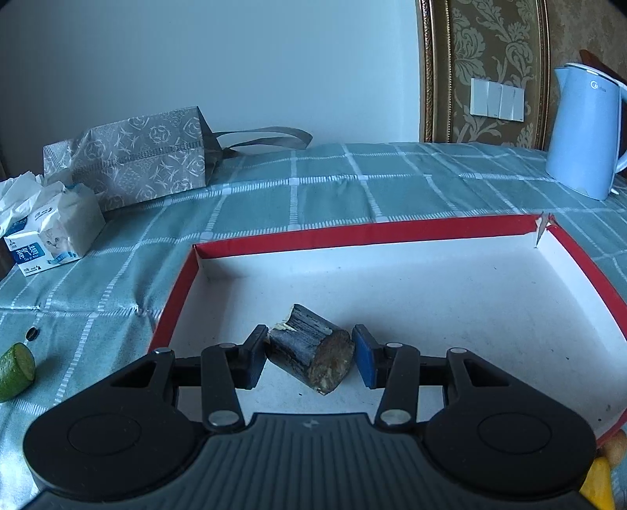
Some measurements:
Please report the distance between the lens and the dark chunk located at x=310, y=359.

The distance from the camera to the dark chunk located at x=310, y=359 is 121 millimeters.

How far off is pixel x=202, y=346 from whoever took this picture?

In camera coordinates, pixel x=202, y=346 has a depth of 175 millimeters.

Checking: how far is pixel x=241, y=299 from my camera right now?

The distance between the camera and pixel x=241, y=299 comes out to 208 millimeters.

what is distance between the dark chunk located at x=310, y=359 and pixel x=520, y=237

A string stretched from the dark chunk located at x=310, y=359 to pixel x=520, y=237 would measure 229 millimeters.

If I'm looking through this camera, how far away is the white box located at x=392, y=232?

The estimated depth of the white box located at x=392, y=232 from the camera is 219 millimeters.

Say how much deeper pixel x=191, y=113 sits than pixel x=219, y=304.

Taking pixel x=219, y=304 as the reference, pixel x=191, y=113 is farther away by 128 millimeters.

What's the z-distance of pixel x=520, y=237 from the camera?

Relative to the camera, pixel x=520, y=237 sits at a depth of 222 millimeters.

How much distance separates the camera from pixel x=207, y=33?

Pixel x=207, y=33 sits 464 millimeters from the camera.

